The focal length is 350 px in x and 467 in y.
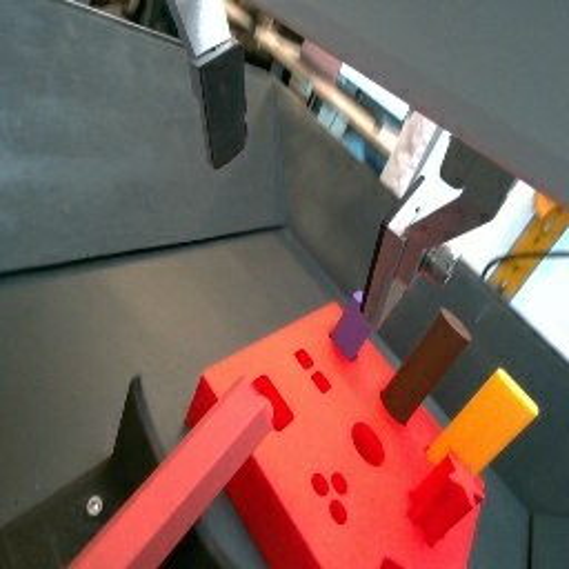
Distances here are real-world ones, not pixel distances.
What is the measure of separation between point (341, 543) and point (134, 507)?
0.151 m

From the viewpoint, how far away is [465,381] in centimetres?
50.4

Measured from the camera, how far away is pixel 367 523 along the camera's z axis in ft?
0.904

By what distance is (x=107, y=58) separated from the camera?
397mm

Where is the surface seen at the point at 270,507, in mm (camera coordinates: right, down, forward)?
(-6, 126, 260)

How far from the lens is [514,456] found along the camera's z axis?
0.474 metres

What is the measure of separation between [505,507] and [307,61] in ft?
5.272

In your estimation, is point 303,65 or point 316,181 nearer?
point 316,181

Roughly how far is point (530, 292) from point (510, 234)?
4.58 inches

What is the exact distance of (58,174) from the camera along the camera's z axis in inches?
13.70

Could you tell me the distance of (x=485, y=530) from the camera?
410mm

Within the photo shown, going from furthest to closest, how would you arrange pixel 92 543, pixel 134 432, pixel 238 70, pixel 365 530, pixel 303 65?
pixel 303 65 > pixel 365 530 > pixel 134 432 > pixel 92 543 > pixel 238 70

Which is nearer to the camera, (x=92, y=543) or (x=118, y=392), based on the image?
(x=92, y=543)

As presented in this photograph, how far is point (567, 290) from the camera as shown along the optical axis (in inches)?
22.90

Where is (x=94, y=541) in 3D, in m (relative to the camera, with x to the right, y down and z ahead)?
(-0.098, 0.103, 0.183)

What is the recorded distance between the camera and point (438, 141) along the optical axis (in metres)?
0.596

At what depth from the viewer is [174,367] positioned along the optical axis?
343mm

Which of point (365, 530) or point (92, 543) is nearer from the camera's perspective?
point (92, 543)

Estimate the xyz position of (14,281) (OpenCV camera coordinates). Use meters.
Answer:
(-0.242, -0.002, 0.316)

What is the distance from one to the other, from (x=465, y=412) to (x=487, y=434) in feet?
0.075

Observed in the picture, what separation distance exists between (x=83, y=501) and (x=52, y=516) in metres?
0.018

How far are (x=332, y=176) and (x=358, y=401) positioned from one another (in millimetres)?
329

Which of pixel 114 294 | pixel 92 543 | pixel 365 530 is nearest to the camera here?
pixel 92 543
